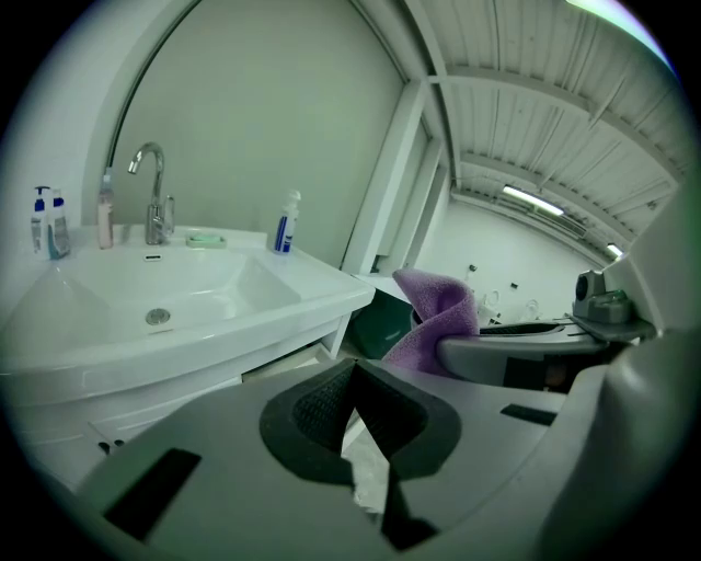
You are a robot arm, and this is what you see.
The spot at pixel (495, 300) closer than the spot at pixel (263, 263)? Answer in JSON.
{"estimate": false}
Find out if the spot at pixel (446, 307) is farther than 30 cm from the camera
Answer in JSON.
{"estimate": false}
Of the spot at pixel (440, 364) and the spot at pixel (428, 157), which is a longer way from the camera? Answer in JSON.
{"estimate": "spot at pixel (428, 157)"}
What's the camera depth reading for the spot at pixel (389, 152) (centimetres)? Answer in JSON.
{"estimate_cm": 121}
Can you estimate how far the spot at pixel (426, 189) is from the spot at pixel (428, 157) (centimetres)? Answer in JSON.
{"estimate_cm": 49}
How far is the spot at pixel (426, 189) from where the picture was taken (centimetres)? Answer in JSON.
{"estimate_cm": 200}
